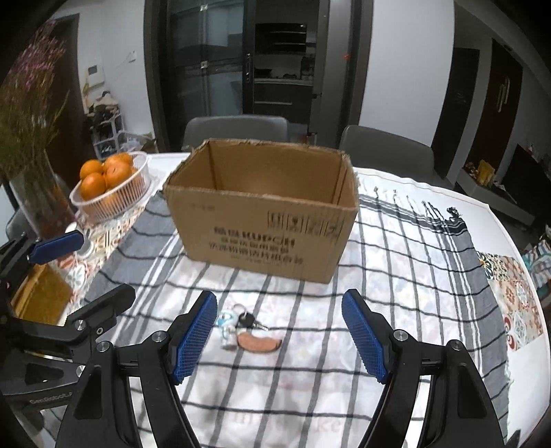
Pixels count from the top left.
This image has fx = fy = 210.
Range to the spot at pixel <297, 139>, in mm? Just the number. 2615
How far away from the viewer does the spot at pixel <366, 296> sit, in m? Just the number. 0.295
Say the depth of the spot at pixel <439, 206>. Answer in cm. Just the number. 49.0
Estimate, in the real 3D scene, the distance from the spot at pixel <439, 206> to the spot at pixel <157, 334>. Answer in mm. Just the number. 685
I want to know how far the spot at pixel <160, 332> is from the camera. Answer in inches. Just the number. 2.9
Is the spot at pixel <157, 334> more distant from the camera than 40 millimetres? Yes
